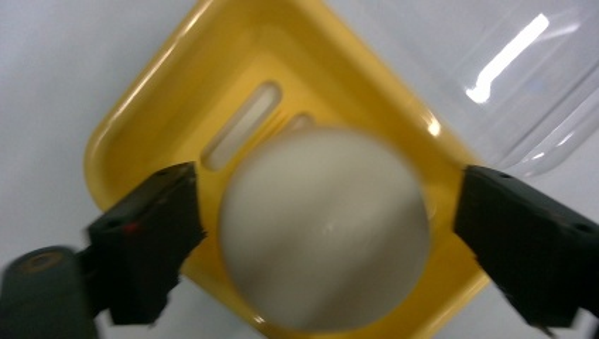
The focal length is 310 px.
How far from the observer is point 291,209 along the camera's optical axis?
90 mm

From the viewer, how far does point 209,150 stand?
0.416 ft

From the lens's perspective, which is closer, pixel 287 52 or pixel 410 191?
pixel 410 191

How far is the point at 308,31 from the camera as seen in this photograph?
0.101 meters

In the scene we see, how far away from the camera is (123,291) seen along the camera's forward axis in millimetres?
63

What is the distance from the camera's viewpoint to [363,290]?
0.093 m

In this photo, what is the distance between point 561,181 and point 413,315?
96 mm

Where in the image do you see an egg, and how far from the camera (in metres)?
(325, 229), 0.090 metres

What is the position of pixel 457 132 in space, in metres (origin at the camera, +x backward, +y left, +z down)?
(-0.132, -0.068, -0.016)

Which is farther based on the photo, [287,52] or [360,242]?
[287,52]

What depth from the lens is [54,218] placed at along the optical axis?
133 mm

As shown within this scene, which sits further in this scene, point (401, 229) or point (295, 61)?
point (295, 61)

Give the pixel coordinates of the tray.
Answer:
(151,109)

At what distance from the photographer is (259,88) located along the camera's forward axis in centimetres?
12.2

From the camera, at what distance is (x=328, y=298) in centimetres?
9.3

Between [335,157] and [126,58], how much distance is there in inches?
3.75

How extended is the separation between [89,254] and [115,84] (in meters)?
0.089

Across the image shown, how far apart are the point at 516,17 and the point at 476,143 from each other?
53 mm

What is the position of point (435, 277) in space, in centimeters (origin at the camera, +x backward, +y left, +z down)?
(-11.6, -5.2, 4.1)
